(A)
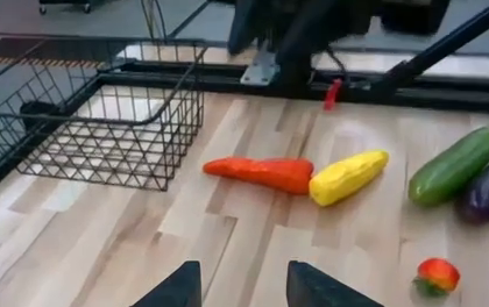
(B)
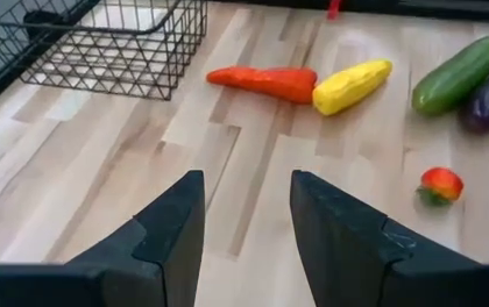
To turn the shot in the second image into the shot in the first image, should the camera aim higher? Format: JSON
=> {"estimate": "yes"}
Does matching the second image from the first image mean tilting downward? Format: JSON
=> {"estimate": "yes"}
